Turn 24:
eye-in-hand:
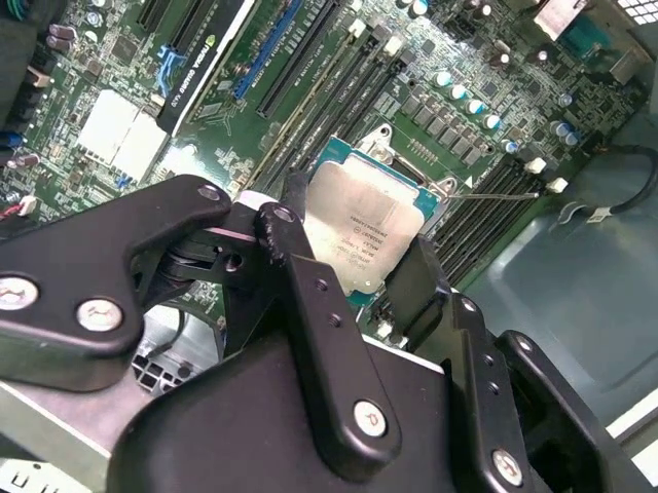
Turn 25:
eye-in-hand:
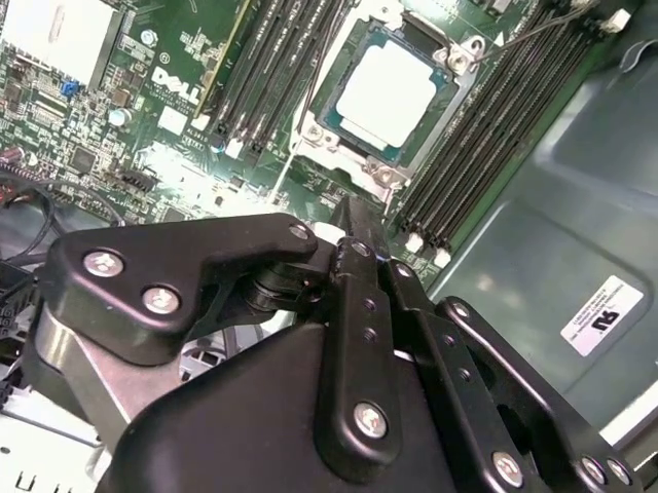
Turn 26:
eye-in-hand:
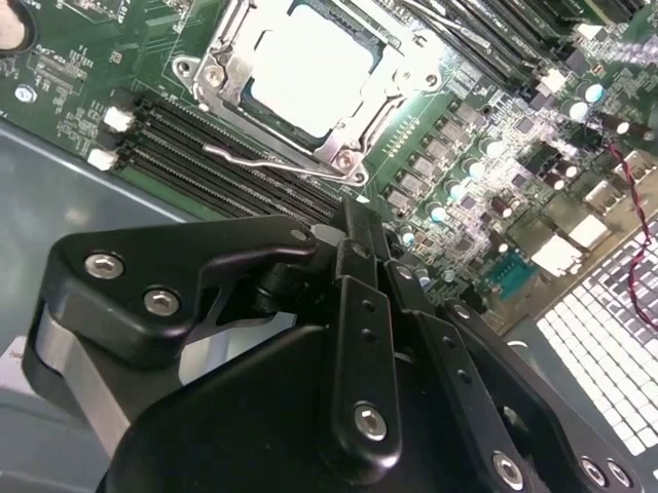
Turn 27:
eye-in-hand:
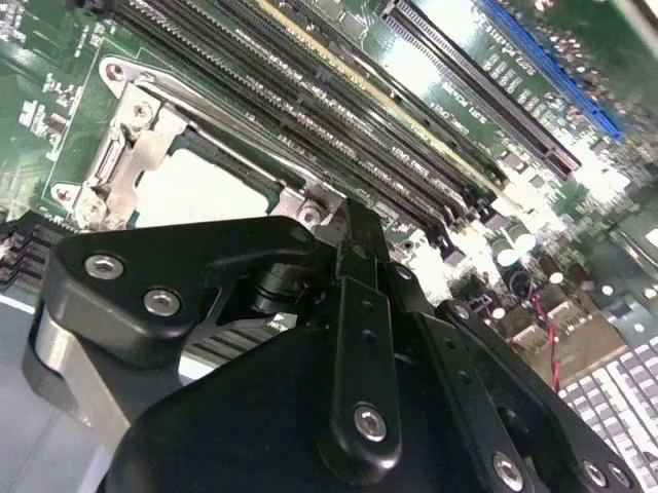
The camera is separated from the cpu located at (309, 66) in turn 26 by 17.2 cm.
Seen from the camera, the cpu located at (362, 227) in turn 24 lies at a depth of 14.3 cm.
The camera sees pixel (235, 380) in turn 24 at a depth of 6.4 cm.
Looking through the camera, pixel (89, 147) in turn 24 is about 25.3 cm away.
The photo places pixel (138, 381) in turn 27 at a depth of 6.8 cm.
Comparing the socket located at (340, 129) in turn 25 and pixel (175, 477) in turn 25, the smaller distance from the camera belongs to pixel (175, 477) in turn 25.
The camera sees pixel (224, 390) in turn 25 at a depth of 6.3 cm.
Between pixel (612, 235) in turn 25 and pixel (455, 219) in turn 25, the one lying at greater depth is pixel (455, 219) in turn 25.
